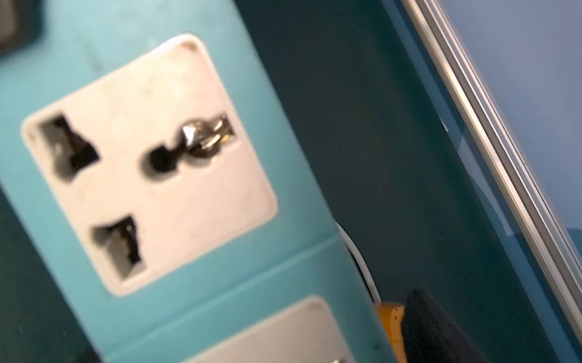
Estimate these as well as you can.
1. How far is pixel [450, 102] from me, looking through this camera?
51.6 cm.
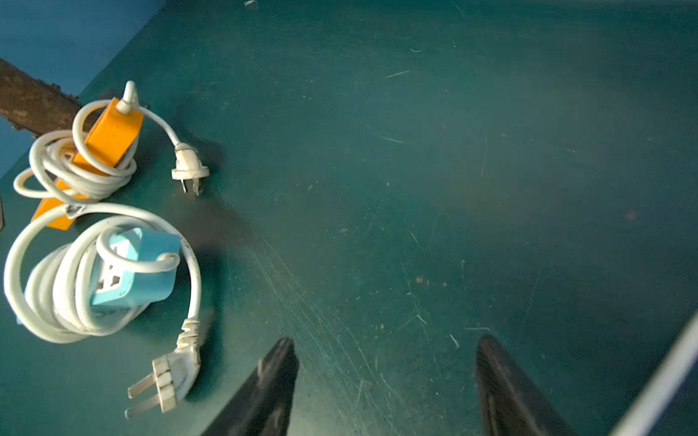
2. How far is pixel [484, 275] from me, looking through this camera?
20.2 cm.
